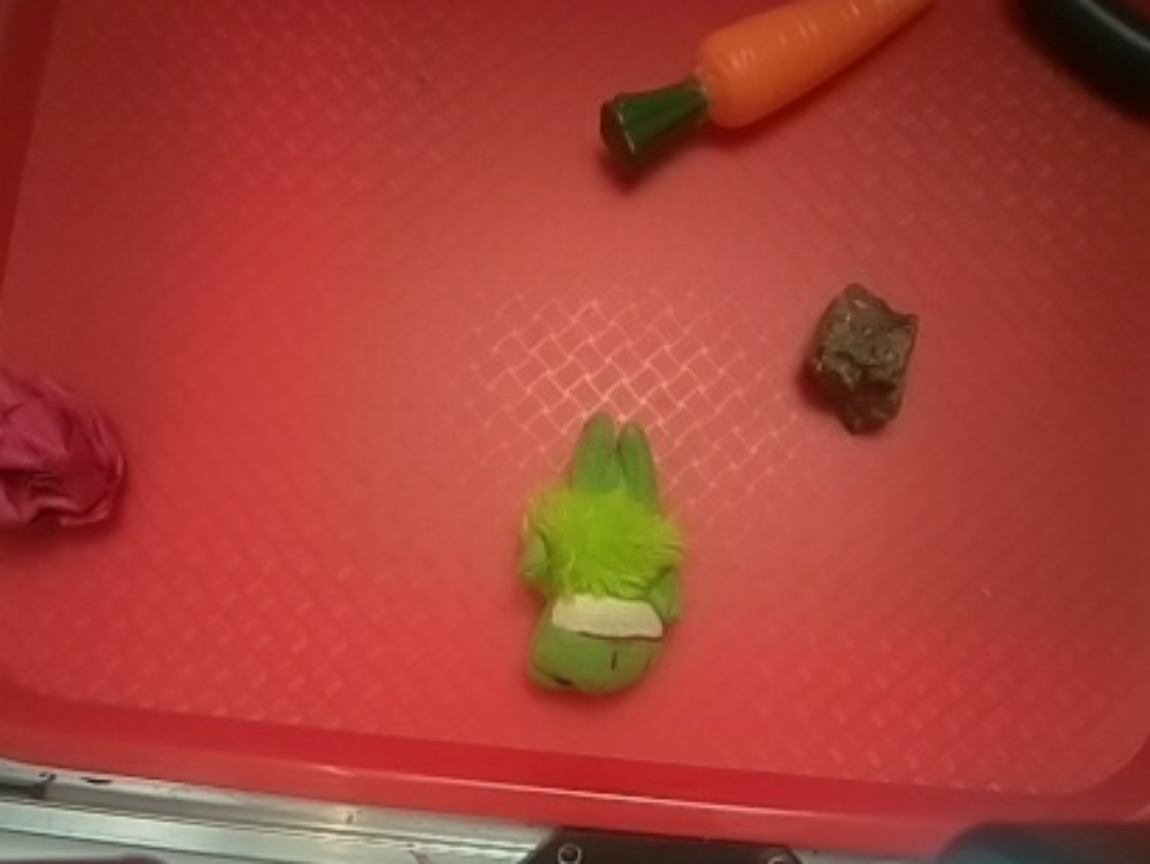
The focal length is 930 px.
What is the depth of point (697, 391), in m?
0.29
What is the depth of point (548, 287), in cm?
29.0
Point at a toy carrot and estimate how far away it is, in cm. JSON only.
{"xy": [783, 51], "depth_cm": 27.4}
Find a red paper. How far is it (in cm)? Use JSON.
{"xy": [23, 447], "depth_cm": 25.7}
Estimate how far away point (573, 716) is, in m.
0.28
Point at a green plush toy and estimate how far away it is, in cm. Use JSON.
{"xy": [601, 562], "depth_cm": 26.5}
